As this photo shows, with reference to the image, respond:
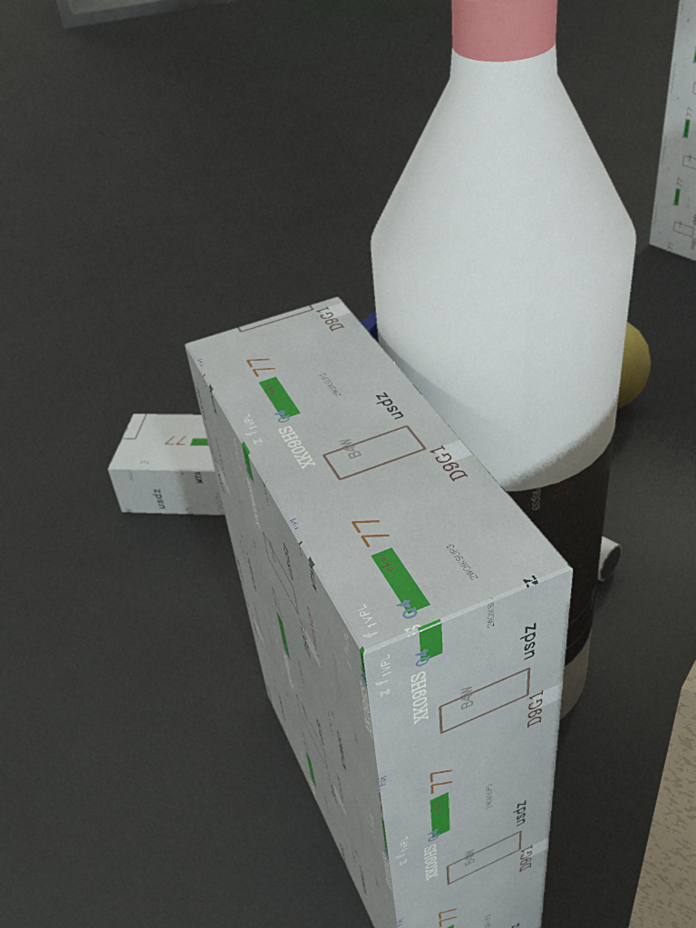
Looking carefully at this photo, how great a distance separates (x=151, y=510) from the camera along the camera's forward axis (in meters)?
0.586

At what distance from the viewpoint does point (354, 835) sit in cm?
35.7

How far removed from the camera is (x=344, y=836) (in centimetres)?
38.5

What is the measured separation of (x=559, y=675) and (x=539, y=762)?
0.137 ft

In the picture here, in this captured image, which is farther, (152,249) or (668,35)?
(668,35)

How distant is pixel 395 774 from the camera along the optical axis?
0.903 feet

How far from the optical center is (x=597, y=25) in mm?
1153

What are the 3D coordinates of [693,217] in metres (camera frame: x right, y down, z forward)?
(0.255, -0.182, 0.728)

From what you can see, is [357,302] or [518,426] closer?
[518,426]

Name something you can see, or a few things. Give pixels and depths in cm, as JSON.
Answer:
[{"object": "box", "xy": [391, 617], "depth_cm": 24.4}]

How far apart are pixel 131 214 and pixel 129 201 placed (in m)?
0.027

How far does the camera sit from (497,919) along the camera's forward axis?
0.364 metres

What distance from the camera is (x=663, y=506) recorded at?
21.84 inches

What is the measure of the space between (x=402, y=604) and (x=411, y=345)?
0.360ft

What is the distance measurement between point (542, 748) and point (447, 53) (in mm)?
1000

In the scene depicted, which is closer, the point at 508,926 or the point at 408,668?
the point at 408,668

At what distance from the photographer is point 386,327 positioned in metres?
0.337

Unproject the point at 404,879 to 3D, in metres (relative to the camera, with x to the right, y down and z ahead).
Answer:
(0.018, 0.133, 0.315)
